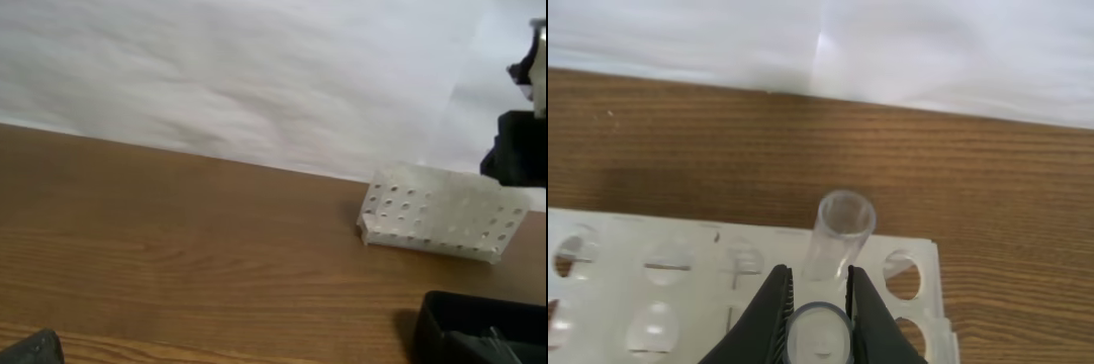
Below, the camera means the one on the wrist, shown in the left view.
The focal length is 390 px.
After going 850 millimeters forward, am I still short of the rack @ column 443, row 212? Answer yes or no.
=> No.
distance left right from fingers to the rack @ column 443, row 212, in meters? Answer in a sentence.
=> Seen from the wrist camera, the rack @ column 443, row 212 is offset from the fingertips by 0.218 meters to the right.
